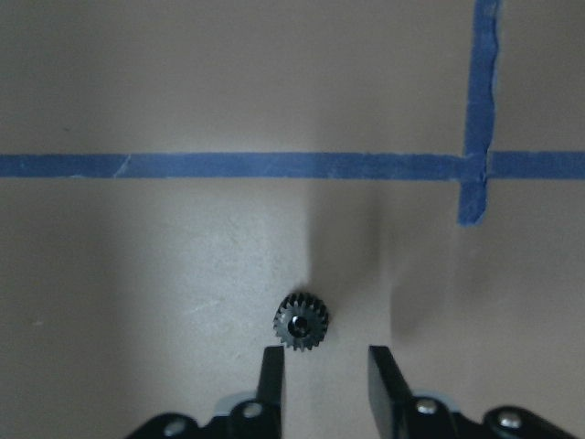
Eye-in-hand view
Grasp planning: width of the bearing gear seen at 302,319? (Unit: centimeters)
2.2

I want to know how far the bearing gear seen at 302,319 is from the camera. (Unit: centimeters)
17.0

